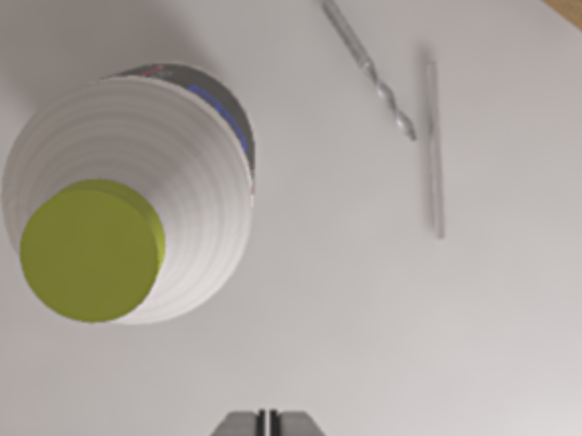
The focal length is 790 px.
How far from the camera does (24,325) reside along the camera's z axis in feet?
1.129

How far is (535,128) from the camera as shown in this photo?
1.090ft

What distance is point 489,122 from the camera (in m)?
0.331

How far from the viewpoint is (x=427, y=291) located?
347mm

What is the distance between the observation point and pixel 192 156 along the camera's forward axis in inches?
7.92

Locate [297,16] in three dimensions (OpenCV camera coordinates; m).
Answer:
(0.002, -0.079, 0.319)

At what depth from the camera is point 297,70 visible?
0.323m

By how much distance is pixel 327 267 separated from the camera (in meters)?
0.343

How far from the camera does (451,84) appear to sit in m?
0.327

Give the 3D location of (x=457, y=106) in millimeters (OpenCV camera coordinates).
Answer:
(68, -45, 329)
